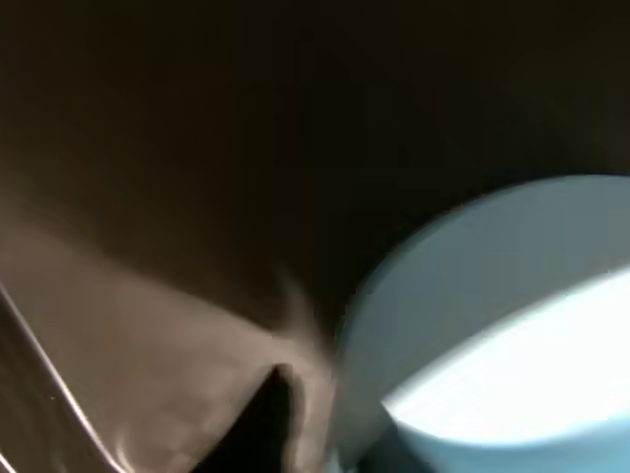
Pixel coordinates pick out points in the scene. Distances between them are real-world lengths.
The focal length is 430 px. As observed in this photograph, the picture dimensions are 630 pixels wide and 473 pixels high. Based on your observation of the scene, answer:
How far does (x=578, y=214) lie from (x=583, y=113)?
0.070 ft

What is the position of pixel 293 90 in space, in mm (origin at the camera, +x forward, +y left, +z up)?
(81, 4, 28)

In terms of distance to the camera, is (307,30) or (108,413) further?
(108,413)

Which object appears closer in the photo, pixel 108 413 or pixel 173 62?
pixel 173 62

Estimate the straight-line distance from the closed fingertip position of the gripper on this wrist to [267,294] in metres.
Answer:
0.023

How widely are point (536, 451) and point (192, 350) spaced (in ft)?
0.327

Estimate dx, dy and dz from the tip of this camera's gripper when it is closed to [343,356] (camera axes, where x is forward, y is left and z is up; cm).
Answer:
(1.0, -0.7, 0.4)

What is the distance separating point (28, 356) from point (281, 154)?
0.082 meters

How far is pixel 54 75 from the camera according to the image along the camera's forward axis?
0.078 metres

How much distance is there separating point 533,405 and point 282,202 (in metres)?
0.087

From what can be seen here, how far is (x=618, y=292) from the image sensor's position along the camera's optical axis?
9.8cm

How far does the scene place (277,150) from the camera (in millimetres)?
86

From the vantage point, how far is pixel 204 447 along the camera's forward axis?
0.122 m

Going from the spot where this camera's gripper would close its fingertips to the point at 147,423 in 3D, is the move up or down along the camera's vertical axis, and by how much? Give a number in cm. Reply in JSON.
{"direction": "down", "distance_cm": 1.8}

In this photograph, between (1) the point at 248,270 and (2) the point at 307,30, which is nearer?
(2) the point at 307,30

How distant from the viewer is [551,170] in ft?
0.286

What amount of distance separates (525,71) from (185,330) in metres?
0.093

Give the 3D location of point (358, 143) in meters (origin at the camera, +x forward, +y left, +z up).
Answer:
(0.085, -0.009, 0.018)

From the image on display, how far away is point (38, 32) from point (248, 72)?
0.037 m

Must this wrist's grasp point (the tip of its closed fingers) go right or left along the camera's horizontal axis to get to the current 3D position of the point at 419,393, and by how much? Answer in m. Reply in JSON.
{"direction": "right", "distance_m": 0.027}

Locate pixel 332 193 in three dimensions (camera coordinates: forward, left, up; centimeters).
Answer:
(8.9, -0.4, 0.9)

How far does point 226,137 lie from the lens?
8.4cm

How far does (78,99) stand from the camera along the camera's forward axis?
0.262ft

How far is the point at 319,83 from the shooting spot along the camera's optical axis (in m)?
0.080

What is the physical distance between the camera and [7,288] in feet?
0.318
